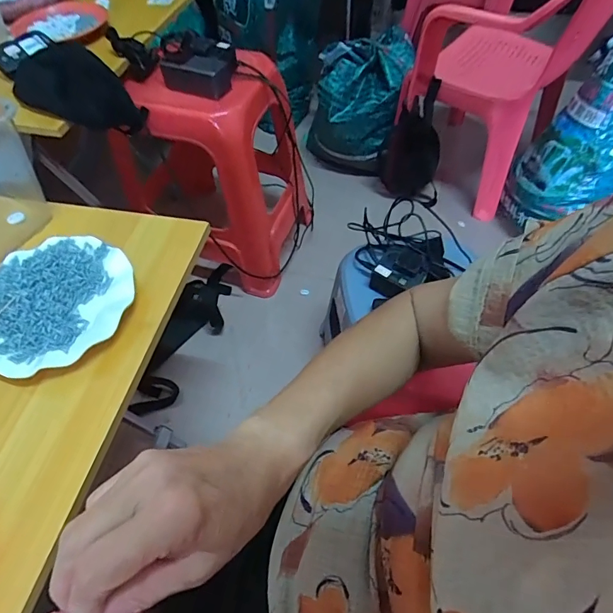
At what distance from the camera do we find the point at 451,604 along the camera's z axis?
0.721 feet

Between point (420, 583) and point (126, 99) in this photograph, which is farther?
point (126, 99)

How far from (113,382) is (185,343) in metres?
0.528

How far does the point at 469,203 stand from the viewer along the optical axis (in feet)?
4.111

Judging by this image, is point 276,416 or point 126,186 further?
point 126,186

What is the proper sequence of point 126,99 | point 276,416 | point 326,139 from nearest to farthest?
point 276,416, point 126,99, point 326,139

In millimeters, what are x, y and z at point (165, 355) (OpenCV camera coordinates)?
(-323, 113, 950)

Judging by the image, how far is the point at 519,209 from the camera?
3.487 ft

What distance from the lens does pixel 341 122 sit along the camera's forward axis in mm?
1155

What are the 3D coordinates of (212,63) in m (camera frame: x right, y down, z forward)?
(-0.166, -0.423, 0.755)

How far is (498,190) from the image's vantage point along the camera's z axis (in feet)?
3.694

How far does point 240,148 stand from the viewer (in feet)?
2.777

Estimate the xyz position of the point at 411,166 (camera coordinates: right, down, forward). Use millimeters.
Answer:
(314, -423, 1316)

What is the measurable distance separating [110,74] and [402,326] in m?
0.699

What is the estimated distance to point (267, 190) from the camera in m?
1.299

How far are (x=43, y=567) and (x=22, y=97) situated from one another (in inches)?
28.19

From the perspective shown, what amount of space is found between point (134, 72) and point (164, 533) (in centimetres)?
87.8

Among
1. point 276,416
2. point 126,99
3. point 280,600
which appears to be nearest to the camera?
point 276,416

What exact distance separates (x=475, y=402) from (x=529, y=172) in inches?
36.41

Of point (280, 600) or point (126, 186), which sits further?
point (126, 186)

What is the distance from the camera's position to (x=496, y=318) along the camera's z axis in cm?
29.1

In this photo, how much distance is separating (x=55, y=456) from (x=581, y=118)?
106.7cm

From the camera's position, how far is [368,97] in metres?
1.095
